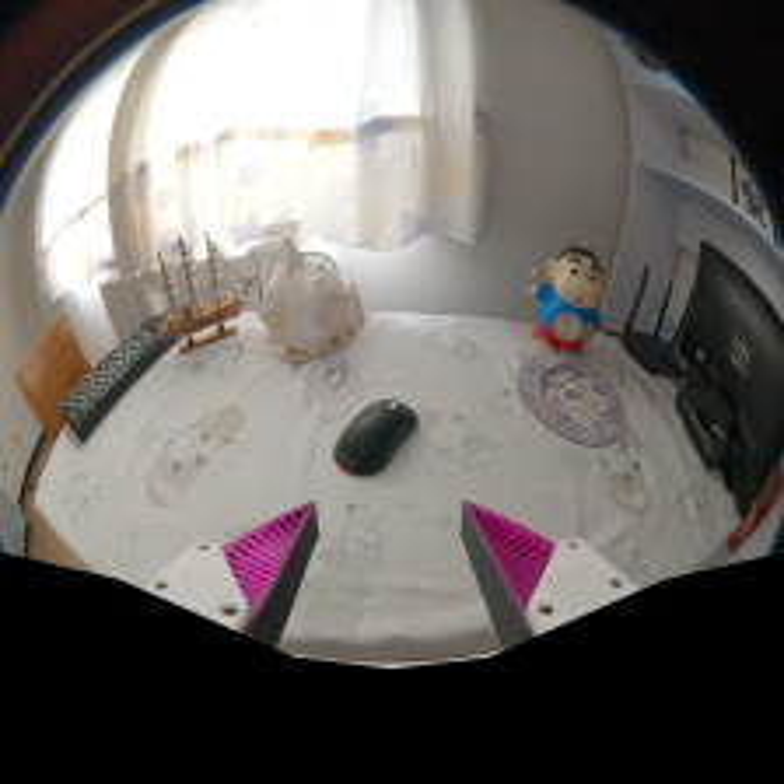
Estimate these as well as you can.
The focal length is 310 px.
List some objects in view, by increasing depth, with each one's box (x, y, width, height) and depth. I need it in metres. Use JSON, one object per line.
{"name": "black computer mouse", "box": [332, 399, 88, 77], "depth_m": 0.371}
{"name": "large white seashell", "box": [259, 238, 105, 122], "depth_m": 0.462}
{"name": "purple round mat", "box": [518, 354, 108, 94], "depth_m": 0.470}
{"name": "cartoon boy figurine", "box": [528, 245, 78, 109], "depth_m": 0.508}
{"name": "wooden model ship", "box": [158, 234, 98, 120], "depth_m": 0.515}

